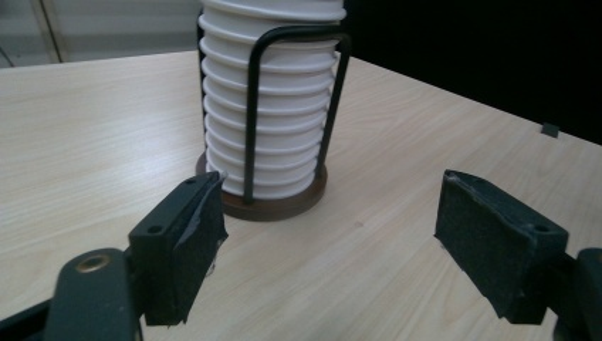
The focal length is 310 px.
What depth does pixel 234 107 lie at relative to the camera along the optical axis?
18.2 centimetres

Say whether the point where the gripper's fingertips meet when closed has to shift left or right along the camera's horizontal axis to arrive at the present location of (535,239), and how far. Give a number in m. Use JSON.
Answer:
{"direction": "right", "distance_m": 0.039}

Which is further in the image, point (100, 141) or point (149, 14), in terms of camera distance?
point (149, 14)

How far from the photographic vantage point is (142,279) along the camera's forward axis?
0.066 meters

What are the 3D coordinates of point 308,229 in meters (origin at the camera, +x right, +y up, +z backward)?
(0.005, -0.042, -0.219)

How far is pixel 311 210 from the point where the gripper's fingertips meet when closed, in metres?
0.124

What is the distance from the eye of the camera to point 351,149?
32.1 cm

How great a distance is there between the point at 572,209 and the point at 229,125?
31.3 centimetres

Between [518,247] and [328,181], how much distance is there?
0.676 ft

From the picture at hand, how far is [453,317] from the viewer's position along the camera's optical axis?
0.578ft

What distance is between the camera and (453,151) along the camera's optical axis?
1.139ft

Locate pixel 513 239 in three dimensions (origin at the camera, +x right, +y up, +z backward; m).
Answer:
(0.047, -0.015, -0.068)

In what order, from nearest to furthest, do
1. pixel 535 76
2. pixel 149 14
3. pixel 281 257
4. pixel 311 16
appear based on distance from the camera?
pixel 311 16 < pixel 281 257 < pixel 535 76 < pixel 149 14

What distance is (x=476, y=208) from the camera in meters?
0.080

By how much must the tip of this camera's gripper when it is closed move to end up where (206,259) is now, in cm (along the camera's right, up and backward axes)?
(-3.6, -1.7, 2.9)

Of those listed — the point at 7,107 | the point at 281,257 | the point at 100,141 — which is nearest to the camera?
the point at 281,257

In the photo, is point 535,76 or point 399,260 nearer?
point 399,260

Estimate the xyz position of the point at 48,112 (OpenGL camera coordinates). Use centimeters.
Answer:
(-25.5, 5.8, -30.9)

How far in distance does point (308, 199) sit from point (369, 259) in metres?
0.060

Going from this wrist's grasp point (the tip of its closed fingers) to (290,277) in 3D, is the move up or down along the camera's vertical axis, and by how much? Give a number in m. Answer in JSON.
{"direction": "down", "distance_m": 0.057}

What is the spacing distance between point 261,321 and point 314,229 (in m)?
0.076

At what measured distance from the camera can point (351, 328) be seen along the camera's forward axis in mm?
164

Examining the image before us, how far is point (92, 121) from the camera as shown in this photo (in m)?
0.305

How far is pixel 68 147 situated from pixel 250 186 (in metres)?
0.181

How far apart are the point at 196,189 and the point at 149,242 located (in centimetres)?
2.3

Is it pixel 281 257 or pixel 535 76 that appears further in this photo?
pixel 535 76

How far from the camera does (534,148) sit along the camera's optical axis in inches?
14.93
